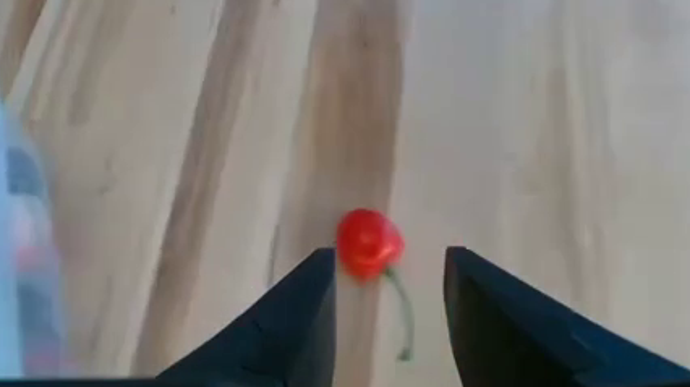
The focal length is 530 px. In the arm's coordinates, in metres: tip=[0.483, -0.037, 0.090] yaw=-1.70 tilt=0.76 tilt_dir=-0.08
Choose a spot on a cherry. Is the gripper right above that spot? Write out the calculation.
Cherry: at (370, 242)
Going straight down, the gripper lands at: (381, 326)
Offset right in the picture ≈ -0.003 m
Offset up in the picture ≈ 0.027 m
Picture right, in the arm's axes = (cos(yaw), sin(yaw)) = (cos(-1.70), sin(-1.70)) = (-0.129, -0.992)
Picture up, in the arm's axes = (-sin(yaw), cos(yaw)) = (0.992, -0.129)
Move = offset right × picture right + offset up × picture up = -0.003 × (-0.129, -0.992) + 0.027 × (0.992, -0.129) = (0.027, -0.001) m
Target = tip + move = (0.483, -0.037) + (0.027, -0.001) = (0.510, -0.038) m
Length of the move = √(0.027² + (-0.001)²) = 0.027 m
Lined up (within 0.02 m)? 0.027 ≥ 0.02, so no
